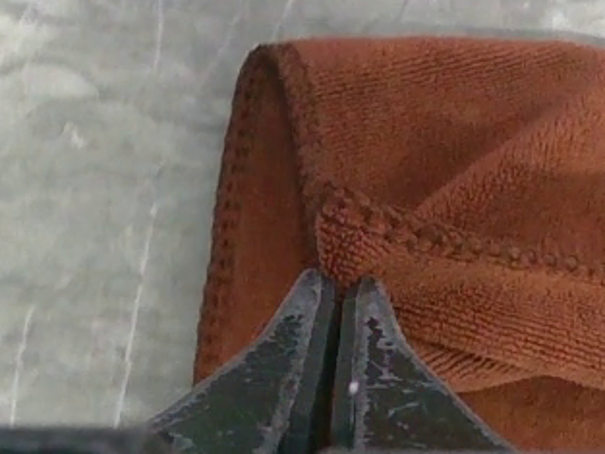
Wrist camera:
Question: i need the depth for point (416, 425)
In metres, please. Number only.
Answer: 0.082

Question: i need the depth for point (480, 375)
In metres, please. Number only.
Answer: 0.180

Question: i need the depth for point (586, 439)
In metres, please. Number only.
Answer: 0.209

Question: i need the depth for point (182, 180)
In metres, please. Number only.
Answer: 0.198

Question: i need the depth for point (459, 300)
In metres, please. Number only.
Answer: 0.164

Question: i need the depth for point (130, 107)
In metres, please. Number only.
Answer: 0.195

